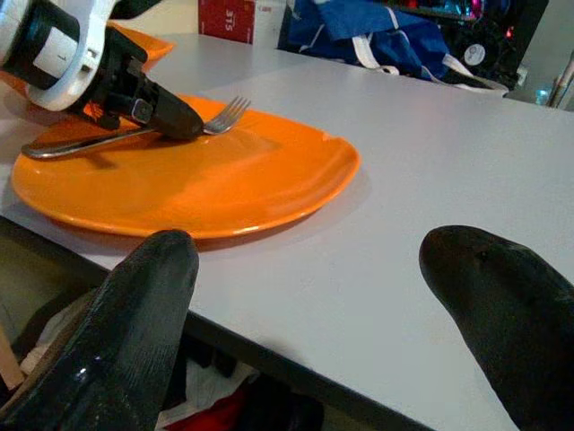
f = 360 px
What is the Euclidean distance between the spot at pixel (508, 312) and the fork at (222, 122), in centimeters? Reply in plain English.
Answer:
Going straight from the spot at pixel (508, 312) to the fork at (222, 122) covers 29.3 centimeters.
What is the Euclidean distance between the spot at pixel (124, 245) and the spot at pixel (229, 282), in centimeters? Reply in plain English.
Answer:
Going straight from the spot at pixel (124, 245) to the spot at pixel (229, 282) covers 5.9 centimeters.
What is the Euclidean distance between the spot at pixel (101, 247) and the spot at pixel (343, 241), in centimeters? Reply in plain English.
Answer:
Going straight from the spot at pixel (101, 247) to the spot at pixel (343, 241) covers 12.8 centimeters.
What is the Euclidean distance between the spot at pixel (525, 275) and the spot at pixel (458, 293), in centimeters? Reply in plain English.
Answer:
Going straight from the spot at pixel (525, 275) to the spot at pixel (458, 293) covers 2.0 centimeters.
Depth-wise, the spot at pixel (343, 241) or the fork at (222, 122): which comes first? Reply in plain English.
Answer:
Out of the spot at pixel (343, 241) and the fork at (222, 122), closest to the camera is the spot at pixel (343, 241).
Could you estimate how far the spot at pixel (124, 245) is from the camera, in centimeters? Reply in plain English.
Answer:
The camera is separated from the spot at pixel (124, 245) by 18.4 centimeters.
